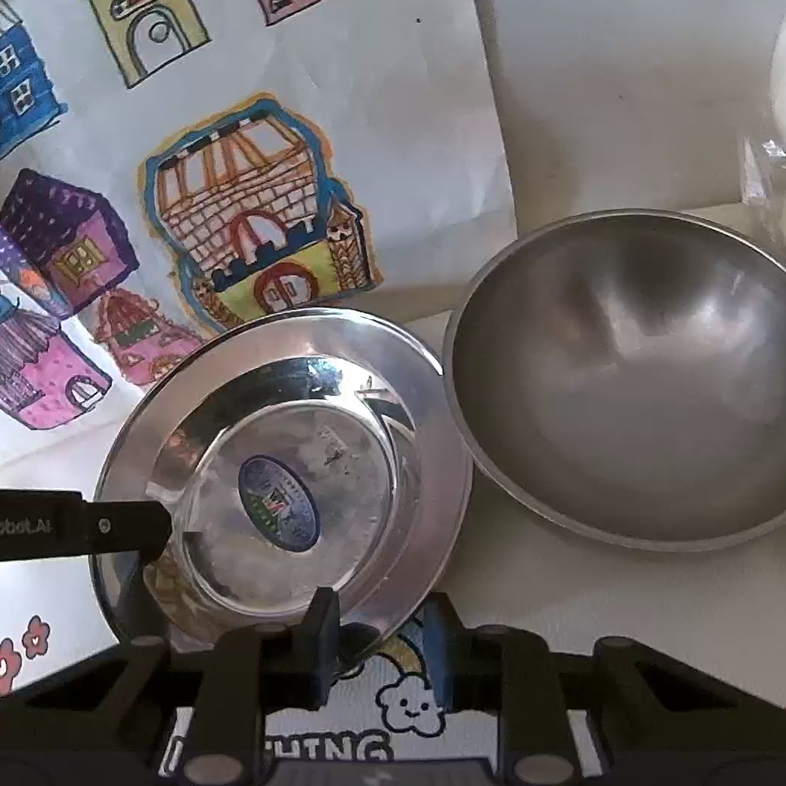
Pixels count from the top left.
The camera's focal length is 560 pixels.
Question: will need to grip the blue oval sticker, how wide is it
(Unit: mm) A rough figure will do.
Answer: 25 mm

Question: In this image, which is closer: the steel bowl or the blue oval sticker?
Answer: the steel bowl

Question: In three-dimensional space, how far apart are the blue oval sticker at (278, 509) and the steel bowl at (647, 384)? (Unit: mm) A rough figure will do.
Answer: 139 mm

